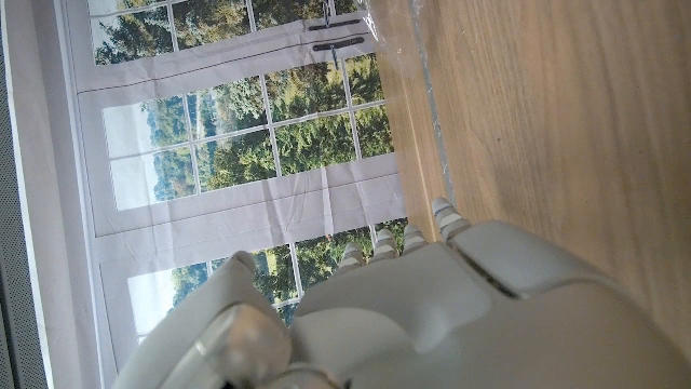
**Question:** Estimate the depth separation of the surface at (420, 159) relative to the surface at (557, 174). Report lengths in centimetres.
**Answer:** 25.2 centimeters

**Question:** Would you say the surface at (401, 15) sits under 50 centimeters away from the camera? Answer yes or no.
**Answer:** yes

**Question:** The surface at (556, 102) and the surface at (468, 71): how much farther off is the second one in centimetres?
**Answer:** 8.3 centimeters

